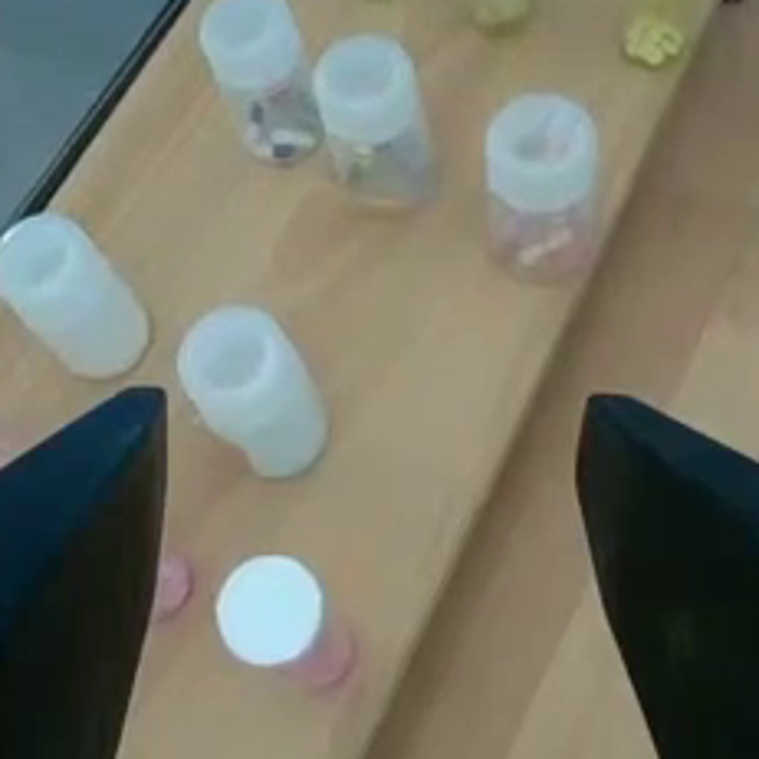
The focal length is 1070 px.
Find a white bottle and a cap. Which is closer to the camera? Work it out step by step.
White bottle: at (57, 284), depth ≈ 32.7 cm
Cap: at (267, 609), depth ≈ 26.1 cm
Depths: 26.1 < 32.7
Answer: cap
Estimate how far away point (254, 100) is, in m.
0.368
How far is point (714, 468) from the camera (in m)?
0.084
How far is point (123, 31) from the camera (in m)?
1.747
